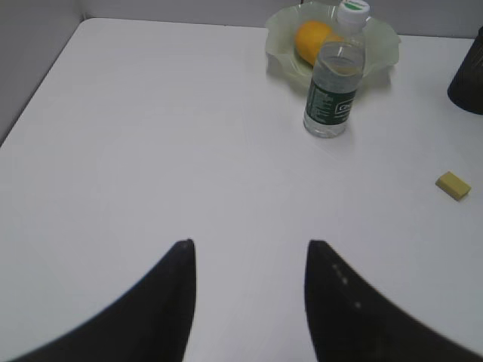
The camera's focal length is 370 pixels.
Prompt: Give the fingertip-relative position of the bottle cap at 352,11, gripper frame.
Response: Right by 11.0 centimetres, up by 8.5 centimetres, forward by 31.8 centimetres

